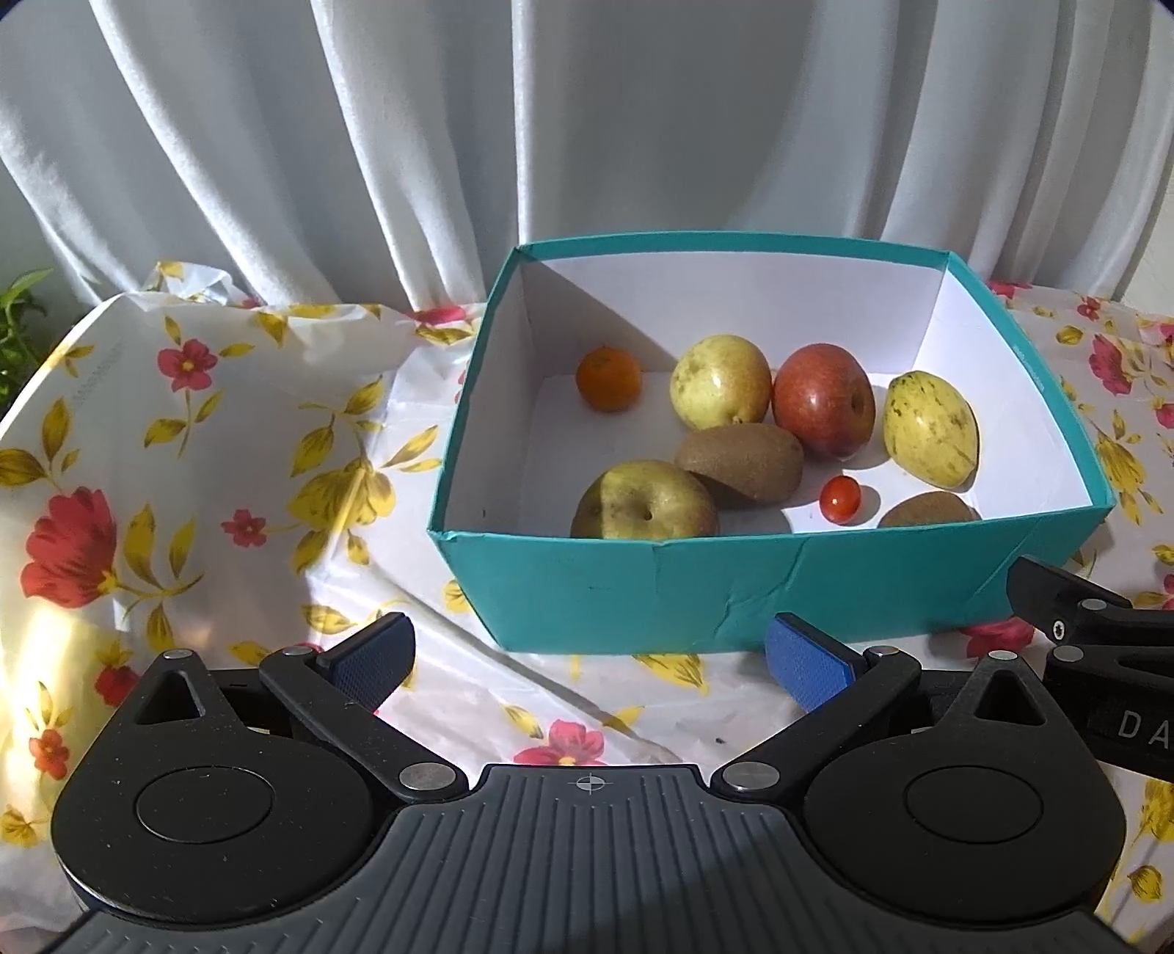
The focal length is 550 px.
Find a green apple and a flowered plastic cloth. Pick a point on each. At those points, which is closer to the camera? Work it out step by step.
Green apple: at (646, 501), depth ≈ 24.9 cm
Flowered plastic cloth: at (183, 441), depth ≈ 29.4 cm
Depths: 24.9 < 29.4
Closer: green apple
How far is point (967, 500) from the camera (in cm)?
28.4
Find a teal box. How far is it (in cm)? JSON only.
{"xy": [734, 585], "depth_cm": 19.3}
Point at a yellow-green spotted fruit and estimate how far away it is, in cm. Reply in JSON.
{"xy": [930, 428], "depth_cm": 26.5}
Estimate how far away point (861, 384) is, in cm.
28.7
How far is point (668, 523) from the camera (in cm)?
24.1
